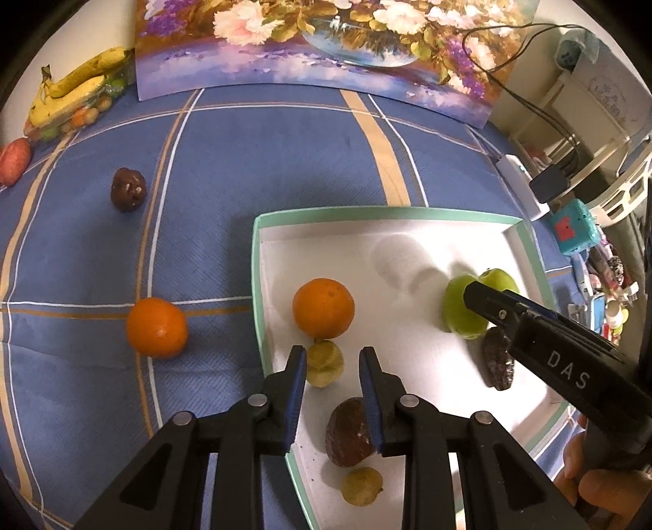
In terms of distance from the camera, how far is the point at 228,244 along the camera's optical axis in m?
0.158

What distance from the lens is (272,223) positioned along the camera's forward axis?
0.145m

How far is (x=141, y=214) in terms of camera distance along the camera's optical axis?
14.7 centimetres

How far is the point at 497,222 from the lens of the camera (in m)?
0.215

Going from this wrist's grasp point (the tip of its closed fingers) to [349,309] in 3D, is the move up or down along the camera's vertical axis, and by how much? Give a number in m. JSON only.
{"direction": "up", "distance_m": 0.022}

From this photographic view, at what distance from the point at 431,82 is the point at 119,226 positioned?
0.432 m

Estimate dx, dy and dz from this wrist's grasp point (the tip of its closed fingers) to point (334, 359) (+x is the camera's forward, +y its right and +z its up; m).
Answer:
(0.000, 0.003, -0.004)

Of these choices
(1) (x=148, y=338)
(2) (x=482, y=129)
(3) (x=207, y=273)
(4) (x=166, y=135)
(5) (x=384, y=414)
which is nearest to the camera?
(5) (x=384, y=414)

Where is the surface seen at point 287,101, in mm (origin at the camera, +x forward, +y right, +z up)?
(227, -48, 213)

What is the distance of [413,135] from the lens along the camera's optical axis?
254 millimetres

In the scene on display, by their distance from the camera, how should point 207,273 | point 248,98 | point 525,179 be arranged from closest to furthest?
1. point 207,273
2. point 248,98
3. point 525,179

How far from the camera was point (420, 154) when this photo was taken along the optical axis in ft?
0.786

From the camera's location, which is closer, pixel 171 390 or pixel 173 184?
pixel 171 390

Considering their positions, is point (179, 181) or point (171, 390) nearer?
point (171, 390)

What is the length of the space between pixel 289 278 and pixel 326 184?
8.8 cm

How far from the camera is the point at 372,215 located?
16.8 centimetres

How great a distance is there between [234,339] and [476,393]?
0.607ft

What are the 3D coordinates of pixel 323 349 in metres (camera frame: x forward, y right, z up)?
(0.133, -0.004, -0.034)

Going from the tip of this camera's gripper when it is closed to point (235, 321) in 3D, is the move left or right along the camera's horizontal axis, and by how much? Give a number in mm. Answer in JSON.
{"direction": "left", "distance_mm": 57}

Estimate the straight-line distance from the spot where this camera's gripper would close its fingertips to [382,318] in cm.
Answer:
5.2

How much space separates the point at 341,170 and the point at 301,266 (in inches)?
3.88

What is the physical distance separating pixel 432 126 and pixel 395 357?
1.060 feet

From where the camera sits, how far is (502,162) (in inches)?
11.66

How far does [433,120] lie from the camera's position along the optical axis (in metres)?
0.295

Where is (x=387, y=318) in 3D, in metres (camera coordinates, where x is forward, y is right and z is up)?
(0.166, 0.039, -0.021)

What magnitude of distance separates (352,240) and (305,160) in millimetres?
87

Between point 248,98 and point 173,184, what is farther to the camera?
point 248,98
